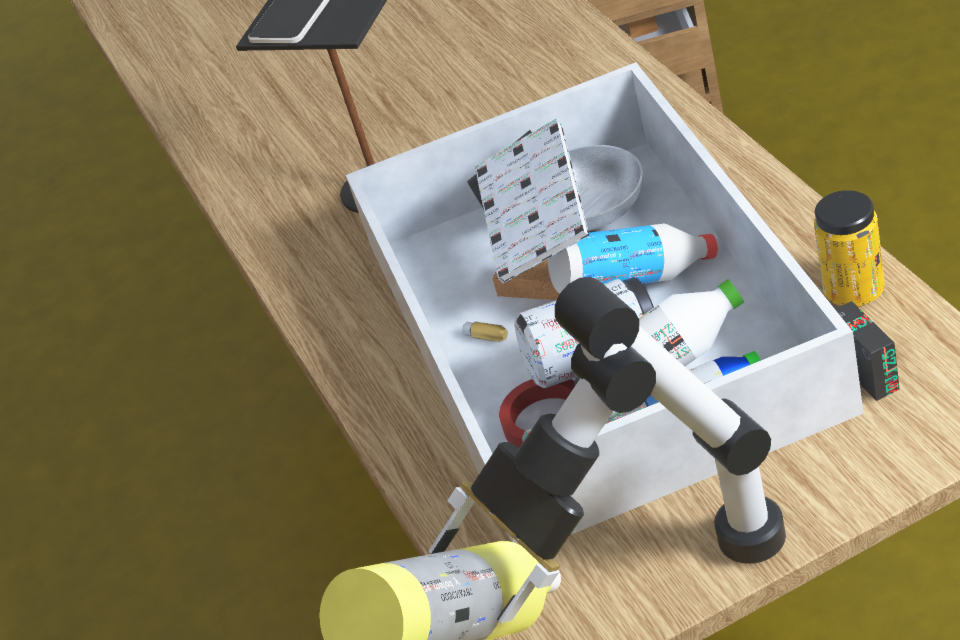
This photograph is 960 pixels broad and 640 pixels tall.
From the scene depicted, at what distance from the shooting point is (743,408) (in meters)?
1.835

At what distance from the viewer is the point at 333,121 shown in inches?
100.86

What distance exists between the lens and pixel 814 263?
82.38 inches

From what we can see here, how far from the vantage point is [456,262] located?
2247 millimetres

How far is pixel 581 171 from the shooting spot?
90.33 inches

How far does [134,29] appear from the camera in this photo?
290.6cm

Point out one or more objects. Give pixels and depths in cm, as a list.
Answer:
- bottle (630,255): 205.9 cm

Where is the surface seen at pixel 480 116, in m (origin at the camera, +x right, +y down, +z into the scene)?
(0.001, -0.285, 2.484)

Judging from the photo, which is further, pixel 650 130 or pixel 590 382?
pixel 650 130

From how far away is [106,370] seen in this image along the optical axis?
3.327 meters

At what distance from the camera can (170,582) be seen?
2.877m

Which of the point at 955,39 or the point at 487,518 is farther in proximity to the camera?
the point at 955,39

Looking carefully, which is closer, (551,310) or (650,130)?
(551,310)

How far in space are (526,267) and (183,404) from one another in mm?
1304

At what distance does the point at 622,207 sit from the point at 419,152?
0.268m

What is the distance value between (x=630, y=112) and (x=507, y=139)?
16.9 centimetres

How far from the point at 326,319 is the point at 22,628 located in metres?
0.987

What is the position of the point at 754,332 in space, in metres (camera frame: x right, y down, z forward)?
(0.313, 0.014, 2.025)
